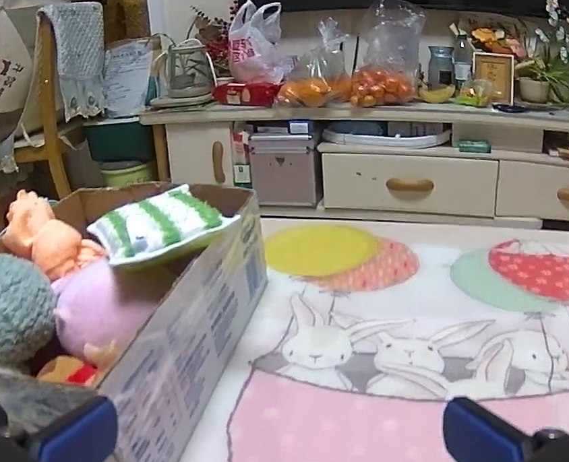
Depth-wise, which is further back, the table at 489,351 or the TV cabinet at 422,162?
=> The TV cabinet is further.
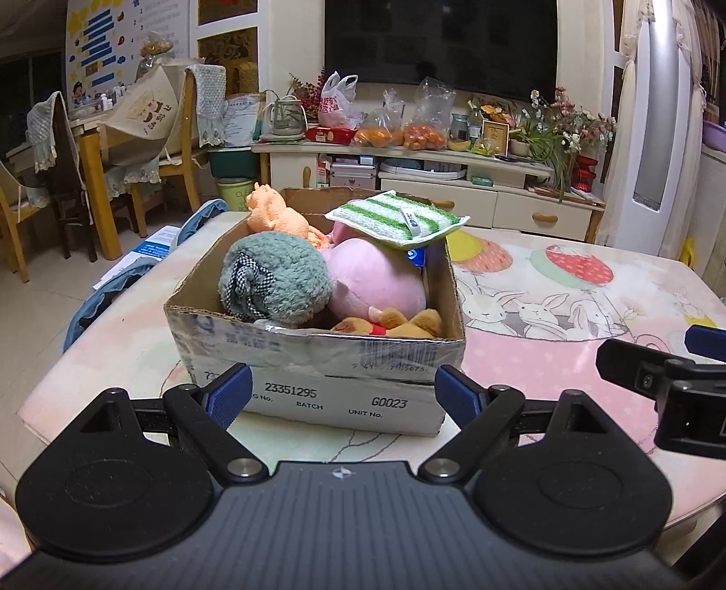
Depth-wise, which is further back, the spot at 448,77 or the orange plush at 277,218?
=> The spot at 448,77 is further.
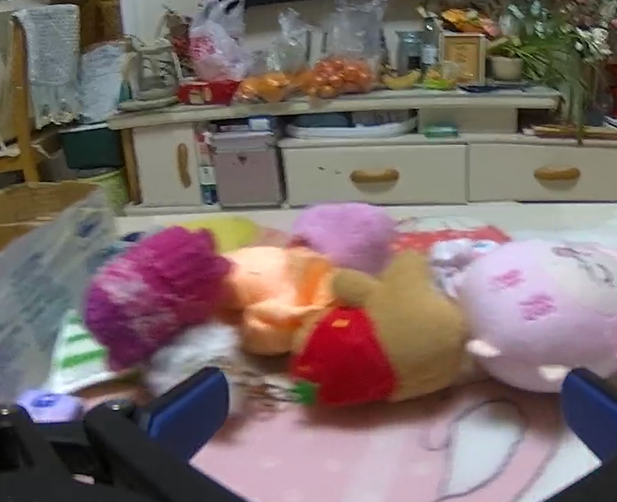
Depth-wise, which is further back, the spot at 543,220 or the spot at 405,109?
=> The spot at 405,109 is further.
